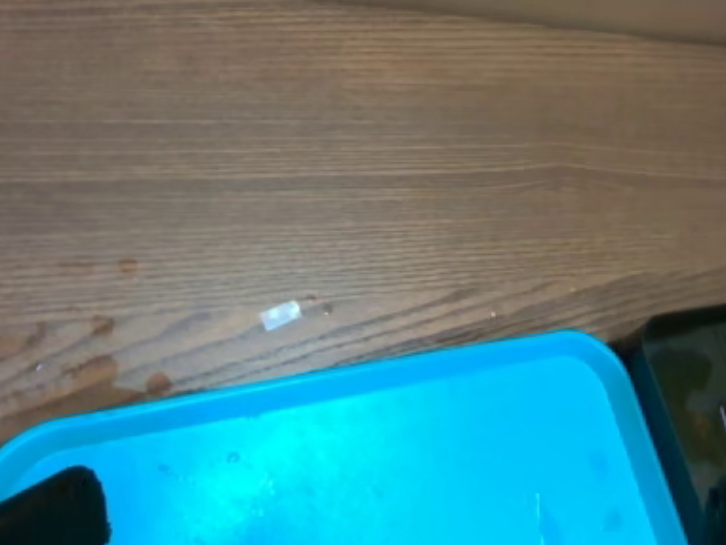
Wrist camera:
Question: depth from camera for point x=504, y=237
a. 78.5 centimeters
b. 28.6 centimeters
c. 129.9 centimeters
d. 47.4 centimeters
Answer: d.

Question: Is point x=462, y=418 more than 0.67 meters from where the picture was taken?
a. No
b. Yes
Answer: a.

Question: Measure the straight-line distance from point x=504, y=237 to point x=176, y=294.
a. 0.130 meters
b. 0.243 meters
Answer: b.

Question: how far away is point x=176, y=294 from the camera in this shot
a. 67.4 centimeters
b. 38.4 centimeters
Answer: b.

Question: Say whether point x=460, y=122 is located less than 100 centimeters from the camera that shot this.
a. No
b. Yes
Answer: b.

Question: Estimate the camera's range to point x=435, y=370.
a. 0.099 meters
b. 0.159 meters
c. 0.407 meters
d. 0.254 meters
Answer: c.

